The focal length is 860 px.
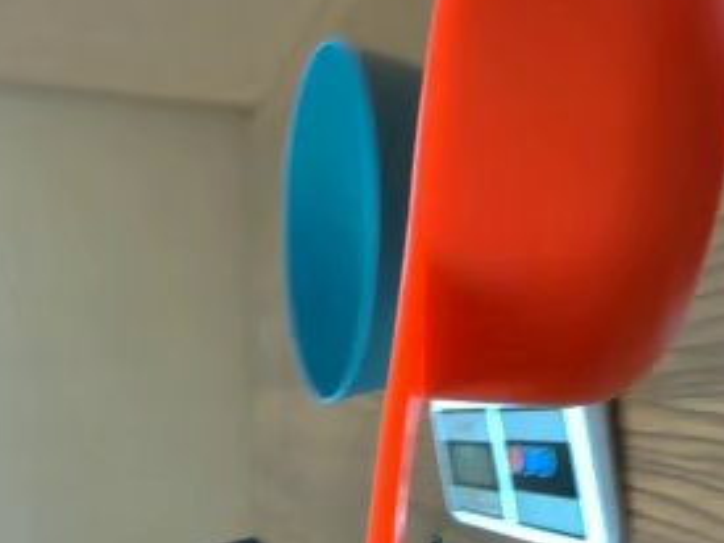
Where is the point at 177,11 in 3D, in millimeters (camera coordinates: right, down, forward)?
(-185, -260, 876)

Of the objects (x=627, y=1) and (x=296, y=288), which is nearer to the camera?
(x=627, y=1)

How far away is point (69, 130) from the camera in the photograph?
3.527 feet

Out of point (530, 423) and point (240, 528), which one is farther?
point (240, 528)

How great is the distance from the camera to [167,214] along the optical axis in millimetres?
1126

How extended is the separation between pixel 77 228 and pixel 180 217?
129mm

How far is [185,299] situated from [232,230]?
11.1 cm

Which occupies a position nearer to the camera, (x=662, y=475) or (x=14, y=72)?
(x=662, y=475)

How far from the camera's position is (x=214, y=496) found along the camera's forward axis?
114.5 cm

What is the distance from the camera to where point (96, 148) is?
1.089 m

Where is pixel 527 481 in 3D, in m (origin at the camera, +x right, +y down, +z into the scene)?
(0.075, 0.095, 0.382)

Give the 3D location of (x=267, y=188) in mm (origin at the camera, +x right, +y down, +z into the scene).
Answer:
(-116, -101, 1065)

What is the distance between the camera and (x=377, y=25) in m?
0.671

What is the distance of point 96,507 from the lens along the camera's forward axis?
1.090 metres

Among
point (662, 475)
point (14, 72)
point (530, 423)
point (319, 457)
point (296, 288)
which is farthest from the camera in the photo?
point (14, 72)

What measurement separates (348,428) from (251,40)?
450mm

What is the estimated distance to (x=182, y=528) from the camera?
1.124 meters

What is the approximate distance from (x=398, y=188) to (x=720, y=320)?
124mm

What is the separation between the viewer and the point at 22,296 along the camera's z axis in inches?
41.92

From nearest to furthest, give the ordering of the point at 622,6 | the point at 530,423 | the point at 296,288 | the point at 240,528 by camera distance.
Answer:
the point at 622,6
the point at 530,423
the point at 296,288
the point at 240,528

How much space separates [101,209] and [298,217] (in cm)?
68.7

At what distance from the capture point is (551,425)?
35.7 cm

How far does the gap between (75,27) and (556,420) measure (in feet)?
2.436
